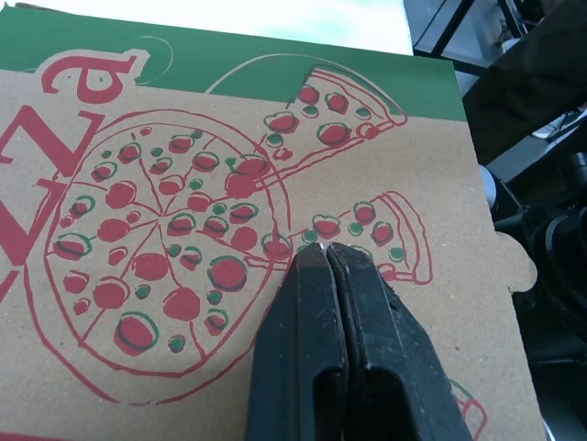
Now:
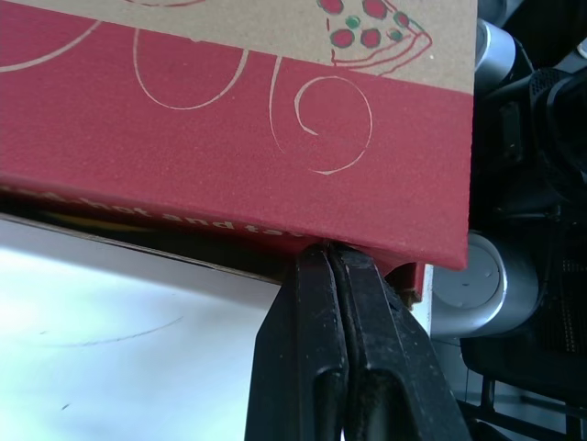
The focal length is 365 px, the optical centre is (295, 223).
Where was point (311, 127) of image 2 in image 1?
out of view
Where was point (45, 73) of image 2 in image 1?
out of view
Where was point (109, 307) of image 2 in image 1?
out of view
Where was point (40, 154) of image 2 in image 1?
out of view
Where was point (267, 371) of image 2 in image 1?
on the gripper
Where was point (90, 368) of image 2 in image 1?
out of view
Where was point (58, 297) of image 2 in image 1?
out of view
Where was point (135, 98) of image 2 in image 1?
out of view
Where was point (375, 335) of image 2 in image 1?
on the gripper
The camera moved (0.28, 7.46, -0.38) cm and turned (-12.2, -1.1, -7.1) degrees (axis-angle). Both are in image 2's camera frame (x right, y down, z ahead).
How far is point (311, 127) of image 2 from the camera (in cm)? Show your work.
Same point in image 1: out of view, so can't triangulate
Depth by eye ≈ 9.2 cm
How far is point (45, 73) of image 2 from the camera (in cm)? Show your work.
Same point in image 1: out of view, so can't triangulate
Depth by eye ≈ 9.2 cm
